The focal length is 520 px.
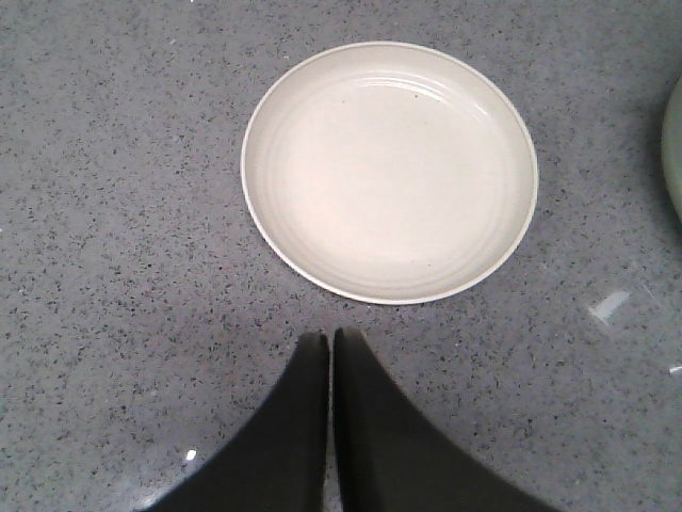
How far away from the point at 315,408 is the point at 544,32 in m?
0.433

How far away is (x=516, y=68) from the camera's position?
1.365 feet

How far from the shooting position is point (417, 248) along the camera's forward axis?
0.348 metres

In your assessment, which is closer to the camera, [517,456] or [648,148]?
[517,456]

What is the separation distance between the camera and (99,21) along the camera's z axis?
427 mm

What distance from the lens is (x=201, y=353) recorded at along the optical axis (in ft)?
1.073

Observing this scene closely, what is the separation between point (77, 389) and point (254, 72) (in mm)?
252

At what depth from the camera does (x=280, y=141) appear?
0.370 meters

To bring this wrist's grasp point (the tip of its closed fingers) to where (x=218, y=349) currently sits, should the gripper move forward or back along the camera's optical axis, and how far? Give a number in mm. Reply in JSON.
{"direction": "forward", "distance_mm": 208}

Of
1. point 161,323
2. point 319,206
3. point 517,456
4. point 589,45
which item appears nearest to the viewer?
point 517,456

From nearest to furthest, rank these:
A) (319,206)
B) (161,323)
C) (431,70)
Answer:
(161,323)
(319,206)
(431,70)

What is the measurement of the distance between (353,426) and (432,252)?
27.3 centimetres

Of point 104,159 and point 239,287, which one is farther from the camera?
point 104,159

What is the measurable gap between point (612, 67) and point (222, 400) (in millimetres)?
380

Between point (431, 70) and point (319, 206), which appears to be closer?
point (319, 206)

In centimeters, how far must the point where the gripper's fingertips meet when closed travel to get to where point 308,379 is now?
2.7

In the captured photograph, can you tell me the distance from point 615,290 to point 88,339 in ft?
1.102

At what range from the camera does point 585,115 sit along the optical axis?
0.401m

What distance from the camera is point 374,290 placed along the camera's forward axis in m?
0.326

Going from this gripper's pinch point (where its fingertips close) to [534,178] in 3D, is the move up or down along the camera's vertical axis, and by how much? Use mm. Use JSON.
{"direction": "up", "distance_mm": 67}

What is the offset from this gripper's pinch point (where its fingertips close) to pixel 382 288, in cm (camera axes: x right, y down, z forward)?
(3.3, 0.4, 20.9)

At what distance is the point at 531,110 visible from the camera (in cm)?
40.1

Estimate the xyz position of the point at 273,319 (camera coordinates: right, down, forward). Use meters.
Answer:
(-0.035, 0.054, 0.335)

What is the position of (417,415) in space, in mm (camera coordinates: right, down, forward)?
(14, 28, 84)

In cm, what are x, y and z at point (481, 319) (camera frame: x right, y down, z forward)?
(9.7, 5.4, 33.8)

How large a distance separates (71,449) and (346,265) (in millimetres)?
191

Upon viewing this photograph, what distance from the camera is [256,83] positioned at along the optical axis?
1.327ft
